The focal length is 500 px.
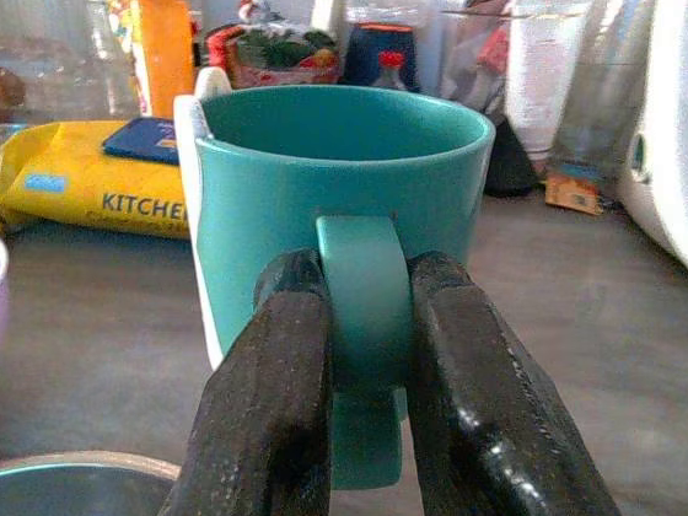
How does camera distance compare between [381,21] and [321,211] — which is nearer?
[321,211]

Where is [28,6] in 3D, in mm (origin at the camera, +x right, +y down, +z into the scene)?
(-400, -319, 625)

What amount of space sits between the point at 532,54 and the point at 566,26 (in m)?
0.034

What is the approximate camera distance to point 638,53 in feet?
1.460

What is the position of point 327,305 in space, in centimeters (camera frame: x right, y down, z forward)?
(-0.3, 0.7, 7.6)

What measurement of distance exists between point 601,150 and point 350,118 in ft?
1.325

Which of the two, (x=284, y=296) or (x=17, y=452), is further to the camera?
(x=17, y=452)

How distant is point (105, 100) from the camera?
585 millimetres

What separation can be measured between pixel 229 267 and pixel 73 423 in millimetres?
124

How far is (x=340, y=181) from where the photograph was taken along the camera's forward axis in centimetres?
9.3

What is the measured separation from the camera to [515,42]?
1.471 ft

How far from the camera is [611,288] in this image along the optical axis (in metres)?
0.311

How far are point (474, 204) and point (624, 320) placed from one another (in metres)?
0.208

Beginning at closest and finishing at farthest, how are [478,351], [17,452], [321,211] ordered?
[478,351] → [321,211] → [17,452]

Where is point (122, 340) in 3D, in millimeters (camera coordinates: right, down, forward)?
(-107, 40, 238)

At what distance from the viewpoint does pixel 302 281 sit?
0.269 ft

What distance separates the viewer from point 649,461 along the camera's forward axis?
7.58 inches

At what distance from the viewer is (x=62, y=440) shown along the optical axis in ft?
0.602

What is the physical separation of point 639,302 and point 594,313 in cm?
3.5

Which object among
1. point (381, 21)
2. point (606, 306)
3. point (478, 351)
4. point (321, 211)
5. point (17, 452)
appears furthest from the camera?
point (381, 21)

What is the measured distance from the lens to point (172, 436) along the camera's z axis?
0.618 ft

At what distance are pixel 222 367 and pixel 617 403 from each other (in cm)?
21.2

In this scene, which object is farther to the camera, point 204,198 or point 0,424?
point 0,424
